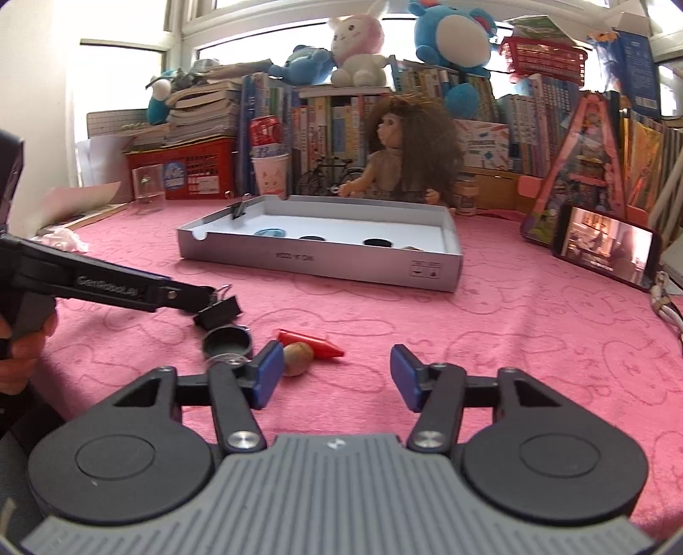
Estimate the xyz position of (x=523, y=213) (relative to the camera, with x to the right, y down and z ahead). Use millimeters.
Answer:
(367, -116, 547)

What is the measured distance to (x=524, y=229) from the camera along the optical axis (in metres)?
0.42

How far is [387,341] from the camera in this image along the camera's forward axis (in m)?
0.21

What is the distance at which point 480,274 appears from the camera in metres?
0.31

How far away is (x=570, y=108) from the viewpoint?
484 mm

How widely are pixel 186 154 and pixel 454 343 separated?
2.503 feet

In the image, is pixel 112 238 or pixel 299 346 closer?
pixel 299 346

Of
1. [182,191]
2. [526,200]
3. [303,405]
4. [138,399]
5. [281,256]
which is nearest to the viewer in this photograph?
[138,399]

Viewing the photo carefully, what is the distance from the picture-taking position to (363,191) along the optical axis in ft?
1.89

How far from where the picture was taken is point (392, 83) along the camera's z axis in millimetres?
621

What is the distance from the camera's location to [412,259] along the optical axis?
0.885 feet

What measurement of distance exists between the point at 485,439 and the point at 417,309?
0.20m

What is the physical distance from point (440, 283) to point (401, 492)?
9.61 inches

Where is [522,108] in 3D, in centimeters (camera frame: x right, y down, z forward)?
(37.8, -33.4, 50.8)

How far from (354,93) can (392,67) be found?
109 mm

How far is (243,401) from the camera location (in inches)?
2.81

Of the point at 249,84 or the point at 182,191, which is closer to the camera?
the point at 249,84

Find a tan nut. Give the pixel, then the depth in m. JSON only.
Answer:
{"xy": [298, 359], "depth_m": 0.173}
